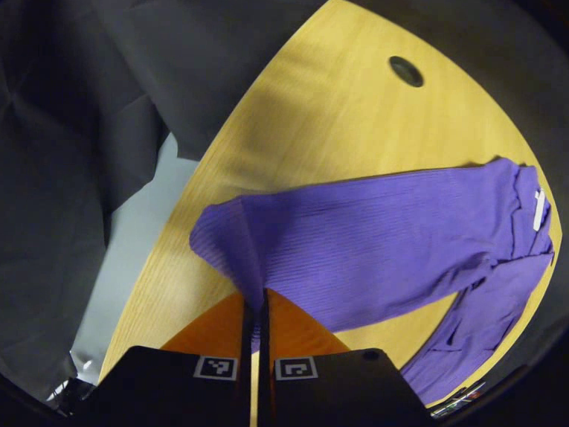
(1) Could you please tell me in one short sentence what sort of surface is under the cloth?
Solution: The cloth is lying on a light, yellowish wood-grain tabletop.
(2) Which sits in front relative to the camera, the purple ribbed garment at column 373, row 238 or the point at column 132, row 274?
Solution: purple ribbed garment at column 373, row 238
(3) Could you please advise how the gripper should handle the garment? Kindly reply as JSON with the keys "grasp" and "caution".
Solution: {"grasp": "Pinch a fold or edge of the fabric gently between the jaws", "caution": "Lift slowly so the fabric does not snag, stretch or bunch up"}
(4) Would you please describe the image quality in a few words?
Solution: Slightly soft, with wide-angle distortion.
